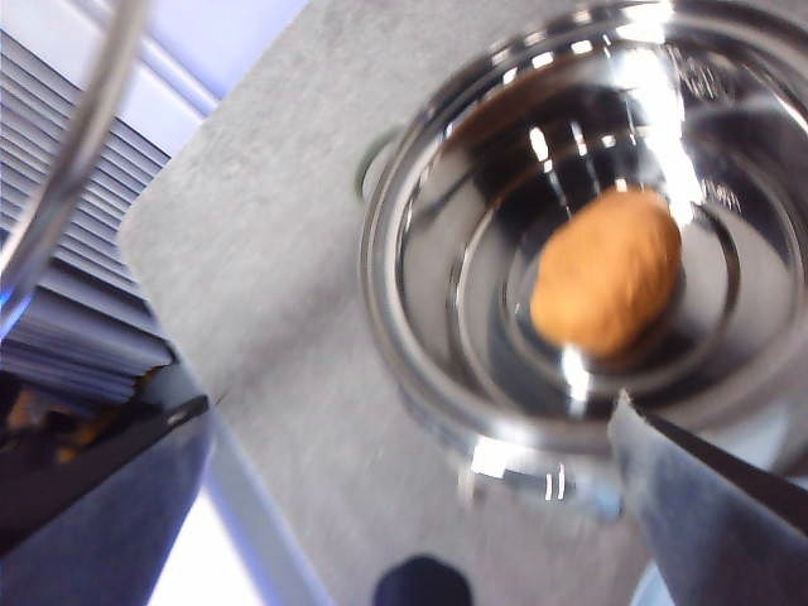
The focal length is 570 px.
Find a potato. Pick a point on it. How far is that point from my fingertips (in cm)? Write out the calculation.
Where the fingertips would meet: pixel (413, 411), depth ≈ 13.4 cm
Potato: pixel (609, 272), depth ≈ 27.6 cm
Forward = object depth − fingertip depth = 27.6 − 13.4 = 14.2 cm
Right of the fingertips ≈ 9.4 cm
Down from the fingertips ≈ -4.0 cm
Total distance = √(forward² + right² + down²) = √(14.2² + 9.4² + (-4.0)²) = 17.5 cm
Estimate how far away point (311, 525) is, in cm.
41.4
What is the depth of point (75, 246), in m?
1.353
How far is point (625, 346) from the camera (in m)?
0.299
